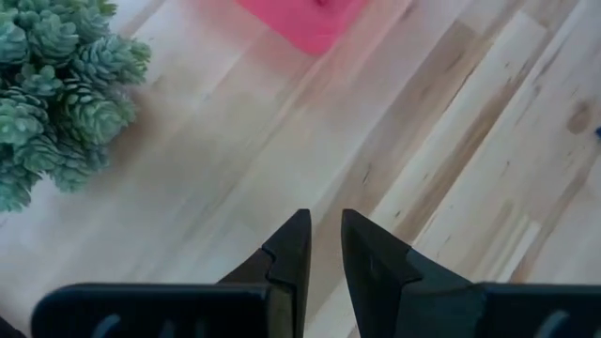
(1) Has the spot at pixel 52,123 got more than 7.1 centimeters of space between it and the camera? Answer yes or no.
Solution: Yes.
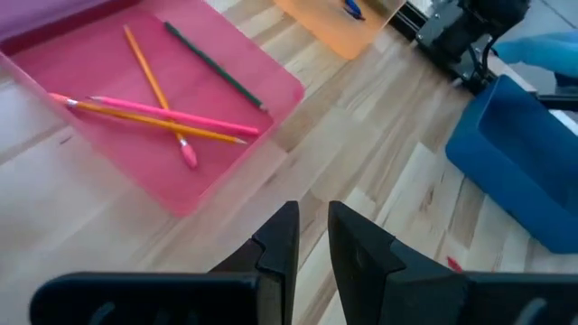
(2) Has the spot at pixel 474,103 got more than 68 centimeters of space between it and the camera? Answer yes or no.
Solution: No.
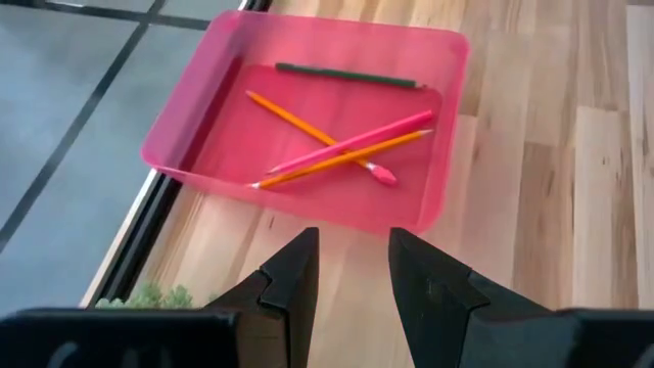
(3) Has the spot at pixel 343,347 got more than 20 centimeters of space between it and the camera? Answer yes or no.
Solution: Yes.
